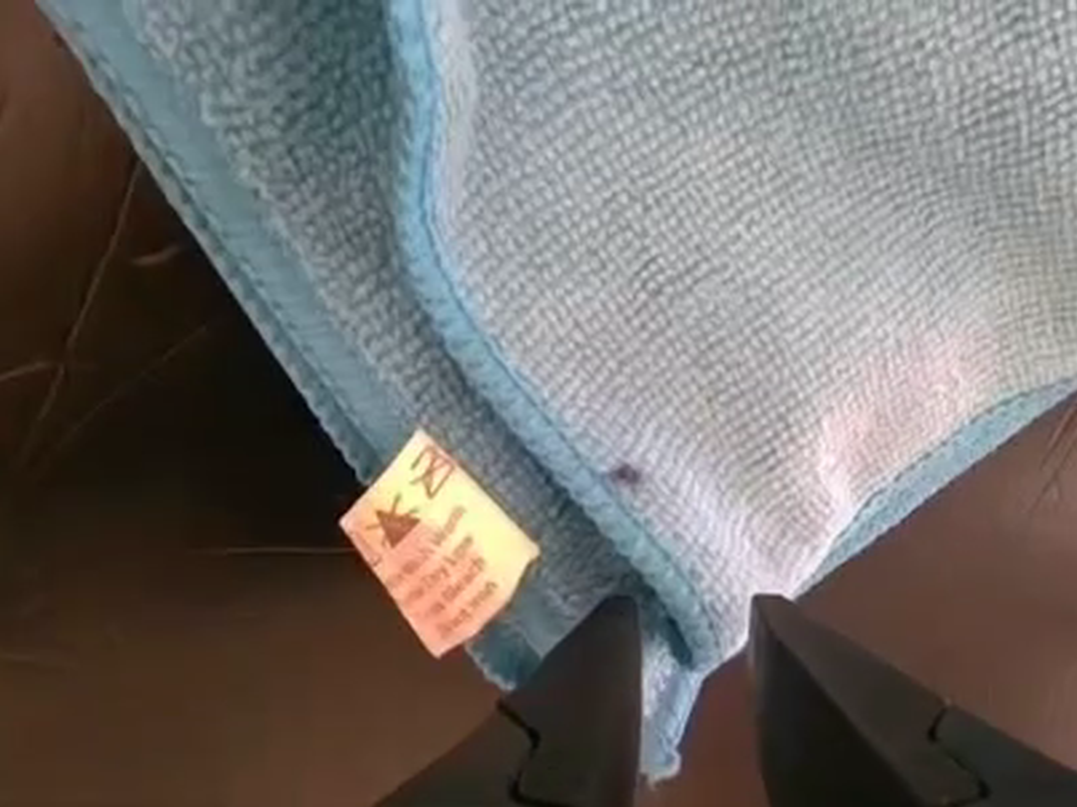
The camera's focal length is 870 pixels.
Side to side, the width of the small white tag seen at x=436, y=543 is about 21 millimeters.
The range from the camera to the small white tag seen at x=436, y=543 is 102 millimeters.
